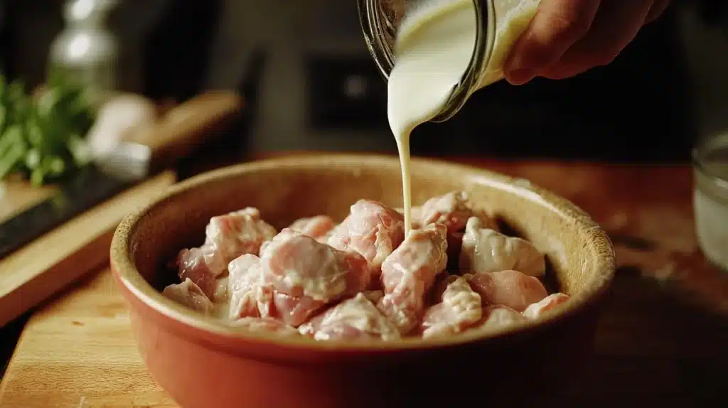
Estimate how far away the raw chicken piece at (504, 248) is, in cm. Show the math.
Edges: (459, 255), (544, 259)
Actual size ≈ 4.3 cm
Size in the image = √((544 − 459)² + (259 − 255)²) = 85 px
Focal length ≈ 1120 px
Depth = focal length × actual size / size in the image = 1120 × 4.3 / 85 = 56.7 cm
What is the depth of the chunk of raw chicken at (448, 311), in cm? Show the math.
Edges: (457, 277), (457, 333)
Actual size ≈ 2.5 cm
Size in the image = 333 − 277 = 56 px
Depth = focal length × actual size / size in the image = 1120 × 2.5 / 56 = 50.0 cm
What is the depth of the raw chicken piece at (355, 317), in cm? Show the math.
Edges: (297, 329), (397, 329)
Actual size ≈ 4.4 cm
Size in the image = 397 − 297 = 100 px
Depth = focal length × actual size / size in the image = 1120 × 4.4 / 100 = 49.3 cm
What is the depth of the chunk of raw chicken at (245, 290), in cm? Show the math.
Edges: (244, 254), (244, 317)
Actual size ≈ 3.0 cm
Size in the image = 317 − 254 = 63 px
Depth = focal length × actual size / size in the image = 1120 × 3.0 / 63 = 53.3 cm
